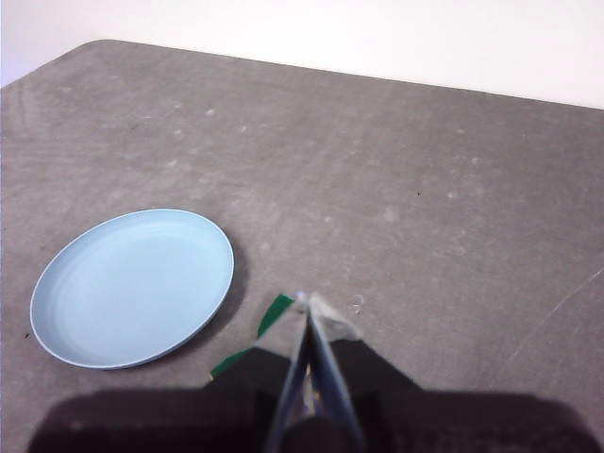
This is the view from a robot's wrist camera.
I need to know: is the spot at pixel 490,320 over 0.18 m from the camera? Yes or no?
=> yes
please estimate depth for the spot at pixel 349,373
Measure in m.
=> 0.085 m
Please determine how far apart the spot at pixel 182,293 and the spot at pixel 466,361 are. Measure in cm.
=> 28.4 cm
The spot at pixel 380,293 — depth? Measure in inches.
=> 17.3 in
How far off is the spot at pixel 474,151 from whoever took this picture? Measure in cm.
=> 60.2 cm
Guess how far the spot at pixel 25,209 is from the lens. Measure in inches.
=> 21.9 in
